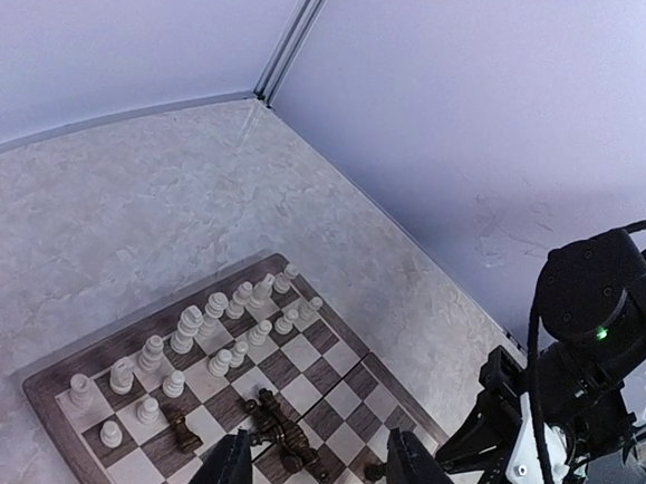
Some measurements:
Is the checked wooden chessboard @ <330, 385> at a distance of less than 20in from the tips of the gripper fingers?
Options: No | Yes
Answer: Yes
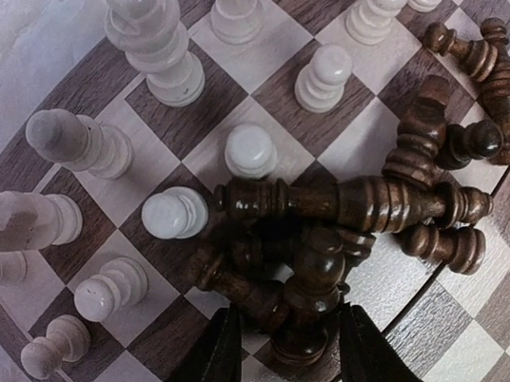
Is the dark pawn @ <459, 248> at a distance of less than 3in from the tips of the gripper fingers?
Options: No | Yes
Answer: Yes
